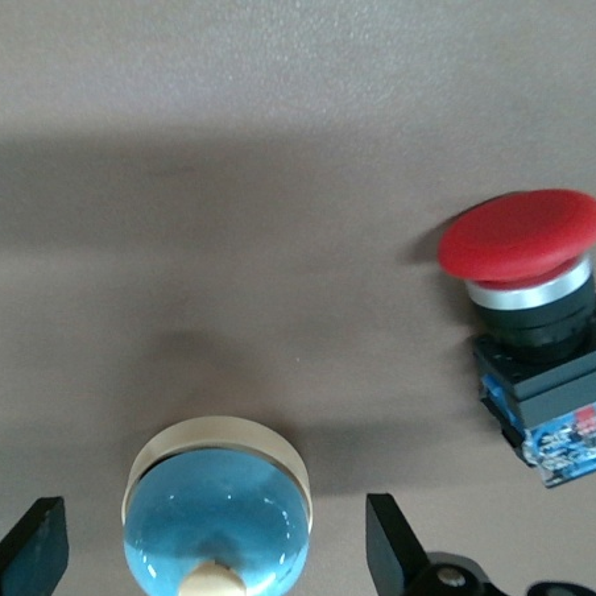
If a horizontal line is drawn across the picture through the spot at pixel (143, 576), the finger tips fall above it.
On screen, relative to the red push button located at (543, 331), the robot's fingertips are lower.
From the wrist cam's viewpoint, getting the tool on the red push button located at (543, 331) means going up.
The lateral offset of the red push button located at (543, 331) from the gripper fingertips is 0.083 metres to the right.
